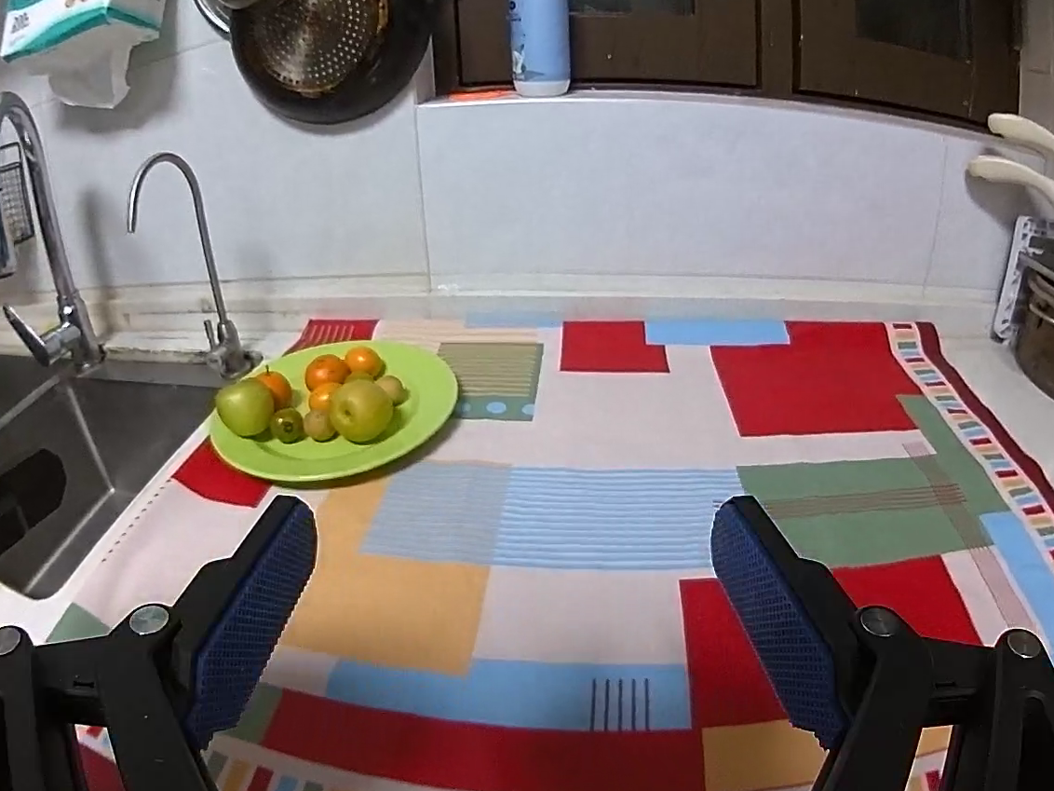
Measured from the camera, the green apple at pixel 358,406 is 42.3 cm away.
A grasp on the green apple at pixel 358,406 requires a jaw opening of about 4.8 cm.
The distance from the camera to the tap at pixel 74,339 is 59.9 cm.
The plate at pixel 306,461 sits 41.1 cm from the camera.
